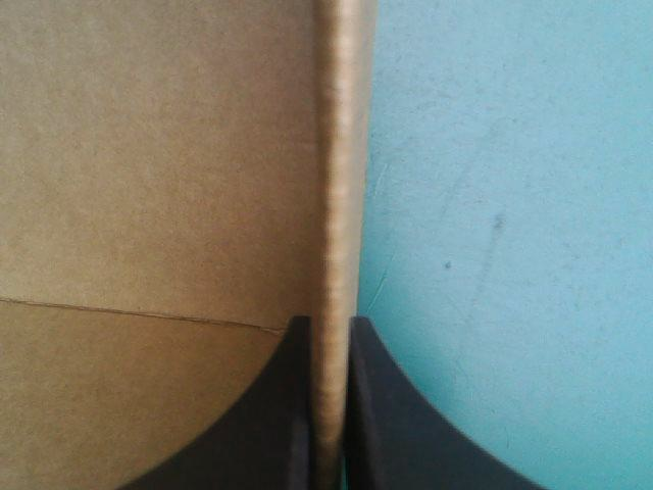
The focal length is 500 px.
* **depth of the spot at column 460, row 386:** 28.7cm
* **estimated 3D distance, the spot at column 464, row 76 to the spot at column 251, row 395:** 25.4cm
* **distance from camera to the spot at column 464, row 76:** 29.2cm
* **lens-to-spot at column 398, row 250 distance:** 29.0cm
* **the spot at column 251, row 395/the spot at column 301, row 336 farther from lens:** the spot at column 301, row 336
* **camera-to-spot at column 492, row 379 distance:** 28.7cm
* **the spot at column 445, row 228 distance from viewpoint:** 29.0cm
